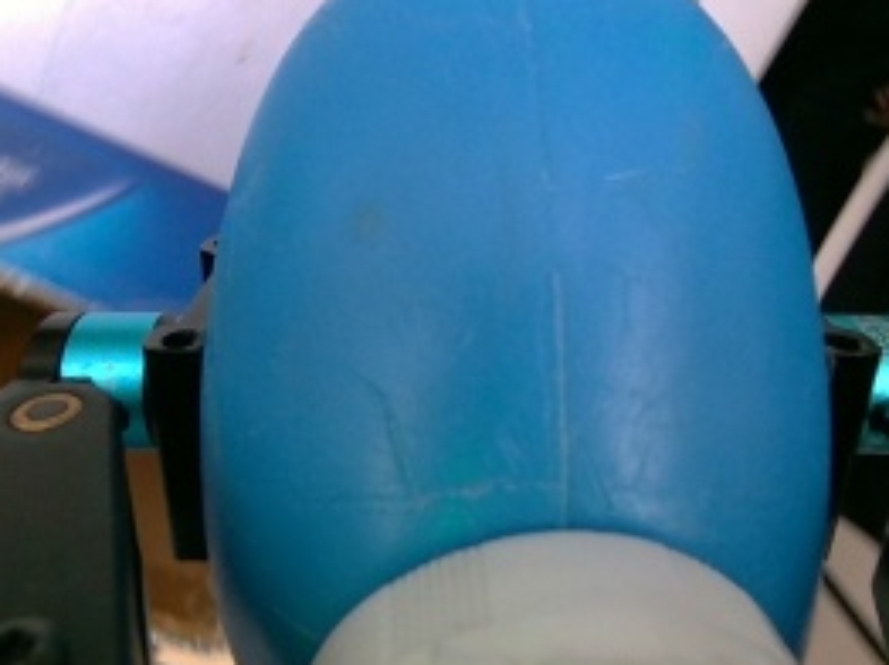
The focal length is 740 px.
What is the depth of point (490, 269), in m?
0.065
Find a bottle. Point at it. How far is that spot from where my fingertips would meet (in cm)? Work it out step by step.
Where the fingertips would meet: at (477, 310), depth ≈ 11.2 cm
Bottle: at (514, 303), depth ≈ 6.4 cm
Forward = object depth − fingertip depth = 6.4 − 11.2 = -4.8 cm
Right of the fingertips ≈ -0.1 cm
Down from the fingertips ≈ -0.3 cm
Total distance = √(forward² + right² + down²) = √((-4.8)² + (-0.1)² + (-0.3)²) = 4.8 cm
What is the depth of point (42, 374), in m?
0.086
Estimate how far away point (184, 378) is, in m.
0.086
